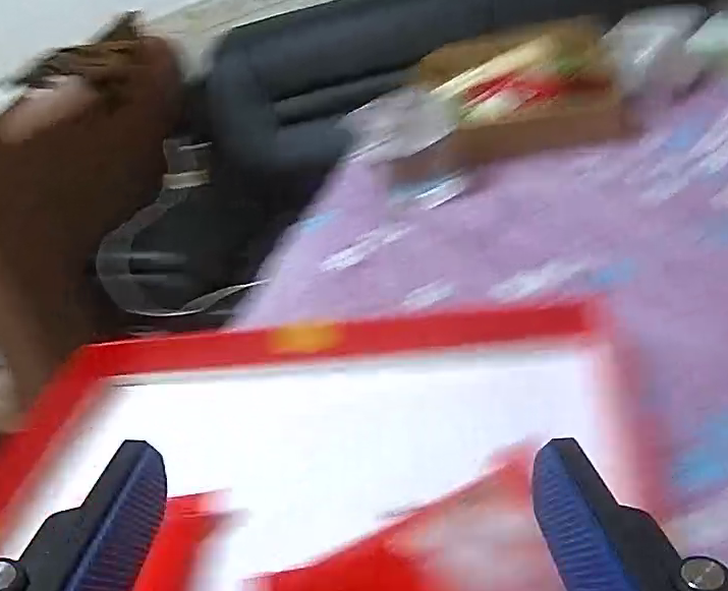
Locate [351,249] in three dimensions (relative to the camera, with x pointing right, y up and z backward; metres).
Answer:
(-0.008, 0.030, -0.413)

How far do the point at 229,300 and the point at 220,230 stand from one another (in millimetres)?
210

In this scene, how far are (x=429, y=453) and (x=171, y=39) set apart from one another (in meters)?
1.898

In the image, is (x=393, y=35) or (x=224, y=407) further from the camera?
(x=393, y=35)

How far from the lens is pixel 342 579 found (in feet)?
0.476

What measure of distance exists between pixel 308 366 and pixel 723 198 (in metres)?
0.270

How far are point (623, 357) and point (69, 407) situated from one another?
0.896 ft

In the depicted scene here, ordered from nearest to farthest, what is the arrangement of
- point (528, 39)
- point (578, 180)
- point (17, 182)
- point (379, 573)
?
point (379, 573)
point (578, 180)
point (528, 39)
point (17, 182)

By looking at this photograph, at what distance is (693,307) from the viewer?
273 mm

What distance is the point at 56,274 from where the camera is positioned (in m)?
1.218

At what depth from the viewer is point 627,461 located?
7.88 inches

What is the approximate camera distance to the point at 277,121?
1.581m

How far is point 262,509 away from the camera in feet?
0.769

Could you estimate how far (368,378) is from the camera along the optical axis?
0.290 meters

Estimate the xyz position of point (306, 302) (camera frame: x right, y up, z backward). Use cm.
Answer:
(-3.4, -0.4, -37.2)

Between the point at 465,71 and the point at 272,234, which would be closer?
the point at 465,71

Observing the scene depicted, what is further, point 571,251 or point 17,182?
point 17,182

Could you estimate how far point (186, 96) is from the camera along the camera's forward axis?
5.530ft

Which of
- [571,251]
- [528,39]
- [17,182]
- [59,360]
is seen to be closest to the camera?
[571,251]

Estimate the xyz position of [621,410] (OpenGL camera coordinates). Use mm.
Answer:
(95, -43, -216)

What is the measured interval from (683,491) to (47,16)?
88.93 inches

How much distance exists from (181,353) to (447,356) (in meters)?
0.136

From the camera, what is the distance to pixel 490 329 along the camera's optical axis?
274 millimetres
